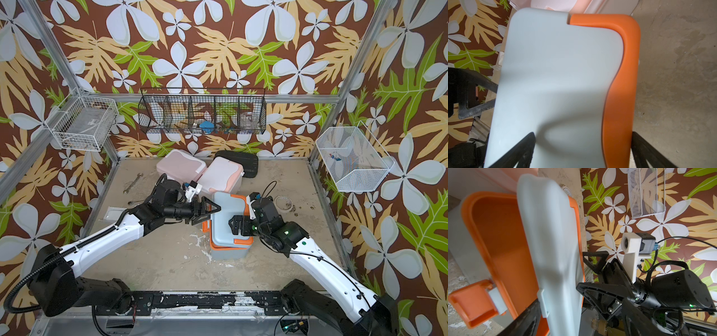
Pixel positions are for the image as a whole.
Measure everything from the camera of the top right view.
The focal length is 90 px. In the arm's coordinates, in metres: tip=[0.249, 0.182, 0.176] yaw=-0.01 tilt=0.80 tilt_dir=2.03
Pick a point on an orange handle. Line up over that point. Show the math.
Orange handle: at (623, 72)
Going straight down, the gripper lands at: (582, 137)
Gap right in the picture ≈ 0.042 m
Gap up in the picture ≈ 0.056 m
Picture right, in the arm's axes = (cos(yaw), sin(yaw)) = (cos(-0.01), sin(-0.01)) = (1.000, -0.010)
Picture up, in the arm's axes = (-sin(yaw), cos(yaw)) = (0.010, 1.000)
Move = gap right * picture right + gap up * picture up = 0.042 * (1.000, -0.010) + 0.056 * (0.010, 1.000) = (0.043, 0.056) m
Goal = tip + move = (0.249, 0.182) + (0.043, 0.056) = (0.292, 0.238) m
Length of the move = sqrt(0.043^2 + 0.056^2) = 0.071 m
Lined up before moving (within 0.02 m)? 0.071 >= 0.02, so no
